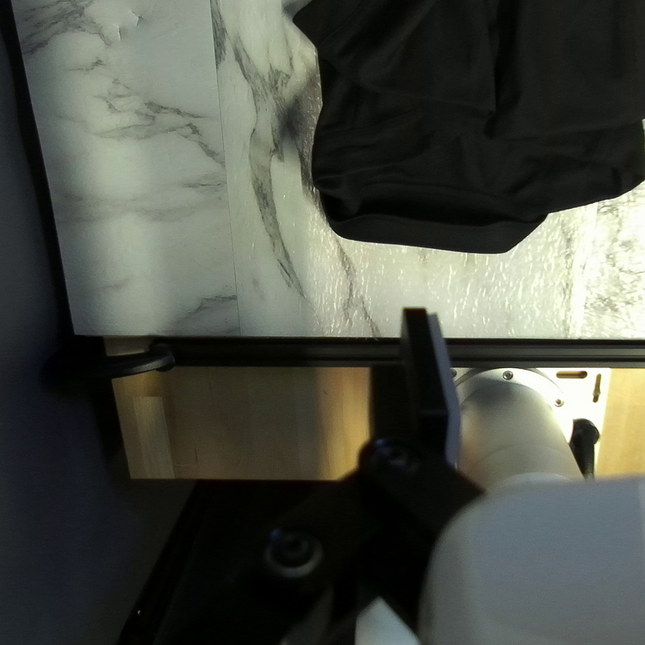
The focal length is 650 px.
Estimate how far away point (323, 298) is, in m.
0.581
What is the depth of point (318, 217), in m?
0.552
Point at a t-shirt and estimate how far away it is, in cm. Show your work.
Location: (493, 95)
Opposite edges: (316, 126), (641, 126)
Size in the image = 641 - 316 = 325 px
Actual size ≈ 24.8 cm
Distance from the camera = focal length · actual size / size in the image = 650 · 24.8 / 325 = 49.6 cm
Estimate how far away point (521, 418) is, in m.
0.510
